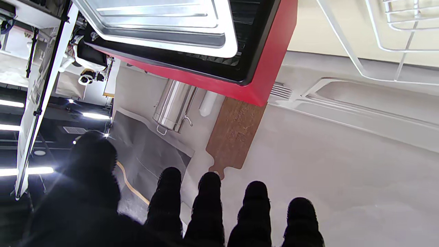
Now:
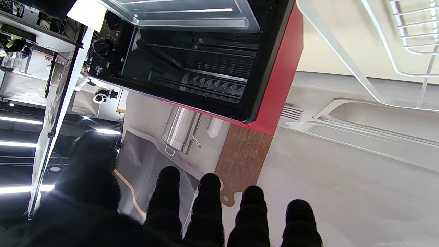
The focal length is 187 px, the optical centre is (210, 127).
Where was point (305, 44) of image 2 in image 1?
[297, 20]
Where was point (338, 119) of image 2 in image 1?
[324, 97]
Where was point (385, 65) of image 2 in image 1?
[370, 44]
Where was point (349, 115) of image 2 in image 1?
[335, 93]
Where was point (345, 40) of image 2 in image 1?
[335, 17]
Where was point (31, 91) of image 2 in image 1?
[11, 70]
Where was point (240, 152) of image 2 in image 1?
[231, 130]
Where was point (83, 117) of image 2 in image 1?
[67, 100]
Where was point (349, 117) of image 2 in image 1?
[334, 95]
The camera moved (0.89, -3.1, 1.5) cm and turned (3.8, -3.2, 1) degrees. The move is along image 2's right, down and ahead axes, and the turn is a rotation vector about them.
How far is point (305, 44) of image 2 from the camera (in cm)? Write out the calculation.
Match in image 1: (297, 20)
Lens distortion: small
With the camera's turn undone = (297, 20) rotated by (-3.8, 3.2, -1) degrees = (305, 32)
Shift in y = 32 - 44 = -12 px
Pixels from centre = 32 - 127 = -95 px
Depth = (focal length × move down - pixels from centre × move ahead) / shift = (187 × (-3.1) - (-95) × 1.5) / (-12) = (-579.7 - (-142.5)) / (-12) = -437.2 / (-12) = 36.4 cm
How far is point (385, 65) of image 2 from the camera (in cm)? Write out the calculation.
Match in image 1: (370, 44)
Lens distortion: small
With the camera's turn undone = (370, 44) rotated by (-3.8, 3.2, -1) degrees = (383, 52)
Shift in y = 52 - 65 = -13 px
Pixels from centre = 52 - 127 = -75 px
Depth = (focal length × move down - pixels from centre × move ahead) / shift = (187 × (-3.1) - (-75) × 1.5) / (-13) = (-579.7 - (-112.5)) / (-13) = -467.2 / (-13) = 35.9 cm
